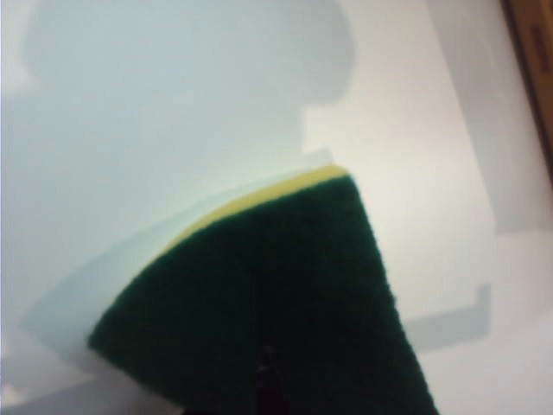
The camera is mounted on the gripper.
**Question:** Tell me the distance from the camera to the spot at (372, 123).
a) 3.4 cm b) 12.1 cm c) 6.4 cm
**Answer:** b

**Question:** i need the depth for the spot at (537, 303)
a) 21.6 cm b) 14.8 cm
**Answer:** b

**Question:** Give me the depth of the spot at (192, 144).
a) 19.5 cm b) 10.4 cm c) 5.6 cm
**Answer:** b

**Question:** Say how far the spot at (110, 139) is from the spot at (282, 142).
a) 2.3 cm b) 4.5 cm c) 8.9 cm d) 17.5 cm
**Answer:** b

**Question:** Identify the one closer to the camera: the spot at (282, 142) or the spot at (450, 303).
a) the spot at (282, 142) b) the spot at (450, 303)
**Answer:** a

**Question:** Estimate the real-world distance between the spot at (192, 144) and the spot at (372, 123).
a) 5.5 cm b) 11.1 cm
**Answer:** a

